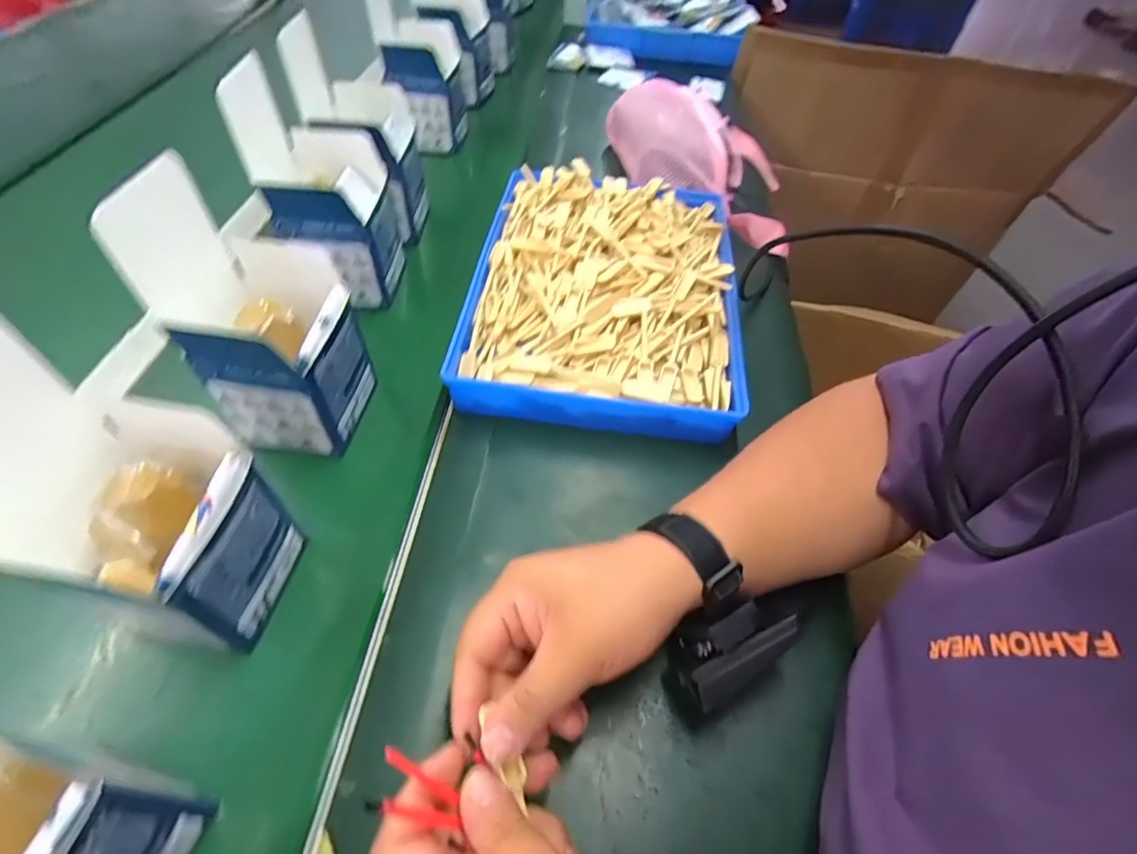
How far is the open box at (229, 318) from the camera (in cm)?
36.8
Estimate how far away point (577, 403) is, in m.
0.476
